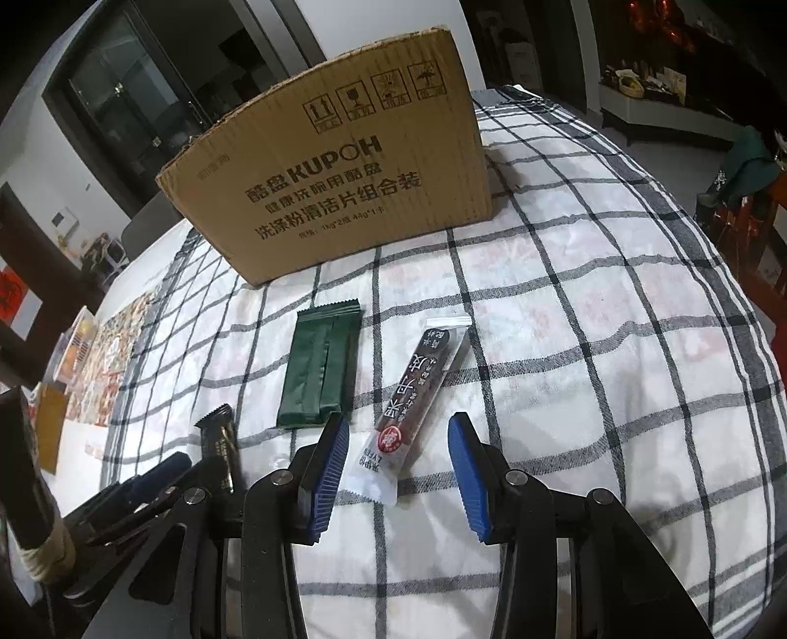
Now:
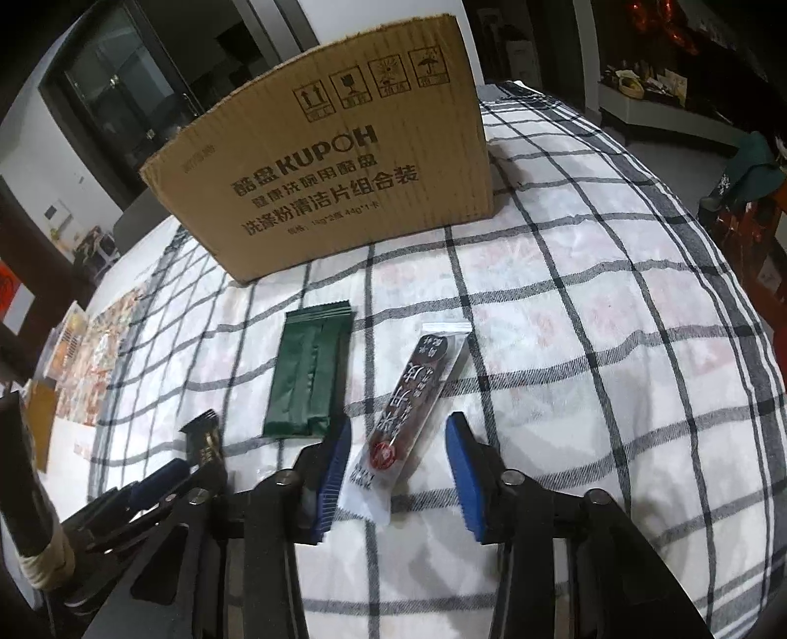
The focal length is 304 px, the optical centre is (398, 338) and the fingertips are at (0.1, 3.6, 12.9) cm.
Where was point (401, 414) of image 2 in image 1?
[407, 401]
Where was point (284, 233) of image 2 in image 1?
[295, 237]
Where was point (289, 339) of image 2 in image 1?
[301, 336]
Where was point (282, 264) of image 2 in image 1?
[293, 266]
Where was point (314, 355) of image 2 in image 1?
[325, 349]
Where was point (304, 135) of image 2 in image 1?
[313, 145]
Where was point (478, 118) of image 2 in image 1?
[474, 126]
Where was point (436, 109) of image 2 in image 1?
[435, 119]
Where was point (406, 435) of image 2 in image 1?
[411, 421]
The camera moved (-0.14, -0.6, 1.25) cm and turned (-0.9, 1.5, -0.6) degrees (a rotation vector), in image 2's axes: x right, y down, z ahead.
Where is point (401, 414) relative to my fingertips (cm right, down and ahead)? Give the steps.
In image 1: (407, 401)
Lens distortion: small
Corrected for the turn = (407, 401) rotated by (0.9, -1.5, 0.6) degrees = (398, 396)
Shift in y = 396 − 414 = -18 px
Pixels from centre = 396 − 338 = 58 px
Depth = (focal length × move down − pixels from centre × move ahead) / shift = (304 × (-0.6) − 58 × 1.25) / (-18) = (-182.4 − 72.5) / (-18) = -254.9 / (-18) = 14.2 cm
Right of the camera = (x − centre x) × depth / focal length = (401 − 398) × 14.2 / 304 = 0.1 cm
Down from the camera = (y − centre y) × depth / focal length = (414 − 338) × 14.2 / 304 = 3.6 cm
Offset = (right, down, depth) − fingertips = (0.1, 3.6, 14.2) − (0.1, 3.6, 12.9) = (0.0, 0.0, 1.3) cm
Between the fingers? maybe
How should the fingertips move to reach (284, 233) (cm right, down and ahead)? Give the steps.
In image 1: (295, 237)
Lens distortion: small
Corrected for the turn = (295, 237) rotated by (0.9, -1.5, 0.6) degrees = (287, 230)
Shift in x = 287 − 284 = 3 px, too small to triangulate
Depth ≈ 20.9 cm
Right of the camera ≈ -8.7 cm
Down from the camera ≈ -8.0 cm
Offset = (right, down, depth) − fingertips = (-8.7, -8.0, 20.9) − (0.1, 3.6, 12.9) = (-8.8, -11.6, 8.0) cm
Between the fingers? no
